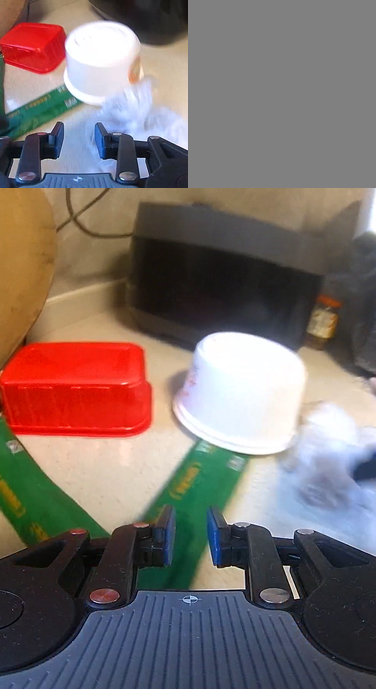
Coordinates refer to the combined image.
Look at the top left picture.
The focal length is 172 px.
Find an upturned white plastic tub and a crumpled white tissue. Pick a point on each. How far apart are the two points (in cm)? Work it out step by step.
Upturned white plastic tub: pixel (102, 59), depth ≈ 22.4 cm
Crumpled white tissue: pixel (133, 114), depth ≈ 20.4 cm
Offset across the image ≈ 7.9 cm
Depth offset = 22.4 − 20.4 = 2.0 cm
Distance = √(offset across the image² + depth offset²) = √(7.9² + 2.0²) = 8.1 cm
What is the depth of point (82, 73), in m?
0.246
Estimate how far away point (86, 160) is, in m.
0.218
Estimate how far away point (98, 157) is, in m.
0.218
